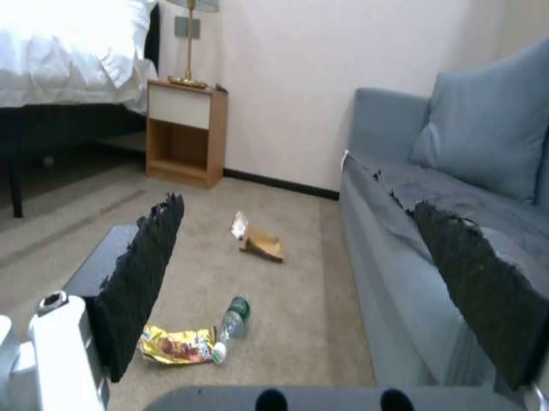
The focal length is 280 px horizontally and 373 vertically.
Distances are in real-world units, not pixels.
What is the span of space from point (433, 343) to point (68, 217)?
130.1 centimetres

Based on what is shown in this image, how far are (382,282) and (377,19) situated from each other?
1476 millimetres

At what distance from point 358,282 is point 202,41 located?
157.4 centimetres

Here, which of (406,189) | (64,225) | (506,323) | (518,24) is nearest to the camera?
(506,323)

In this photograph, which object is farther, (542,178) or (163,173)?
(163,173)

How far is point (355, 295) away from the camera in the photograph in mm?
1003

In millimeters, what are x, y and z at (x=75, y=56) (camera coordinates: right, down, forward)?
(-825, -471, 1142)

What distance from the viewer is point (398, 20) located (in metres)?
1.673

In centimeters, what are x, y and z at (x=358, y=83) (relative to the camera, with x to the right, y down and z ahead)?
(53.8, -59.5, 177.1)

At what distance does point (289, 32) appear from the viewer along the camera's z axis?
5.817ft

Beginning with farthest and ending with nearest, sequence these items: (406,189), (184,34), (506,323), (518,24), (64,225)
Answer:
(184,34)
(518,24)
(64,225)
(406,189)
(506,323)

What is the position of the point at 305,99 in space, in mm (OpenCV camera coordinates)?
(207, -537, 1833)

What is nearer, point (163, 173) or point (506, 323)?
point (506, 323)

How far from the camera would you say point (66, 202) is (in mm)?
1252

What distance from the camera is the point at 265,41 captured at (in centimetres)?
180.2

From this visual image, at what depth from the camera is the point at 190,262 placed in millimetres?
1006

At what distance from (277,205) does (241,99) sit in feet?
2.105

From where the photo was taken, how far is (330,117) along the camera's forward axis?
1833mm

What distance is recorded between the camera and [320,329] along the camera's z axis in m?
0.824

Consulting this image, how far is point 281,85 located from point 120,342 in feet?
6.170

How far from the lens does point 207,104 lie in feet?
5.190

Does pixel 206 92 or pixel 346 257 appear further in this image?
pixel 206 92

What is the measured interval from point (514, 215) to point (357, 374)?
595 millimetres
